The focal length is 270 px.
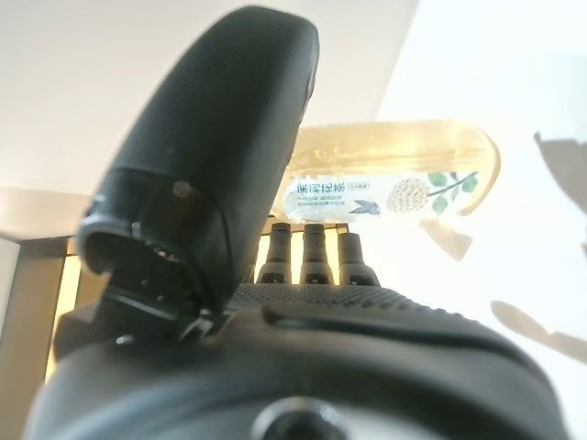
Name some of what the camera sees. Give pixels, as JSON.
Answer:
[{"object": "bottle", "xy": [393, 179]}]

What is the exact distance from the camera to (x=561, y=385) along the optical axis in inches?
5.33

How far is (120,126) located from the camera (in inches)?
13.13
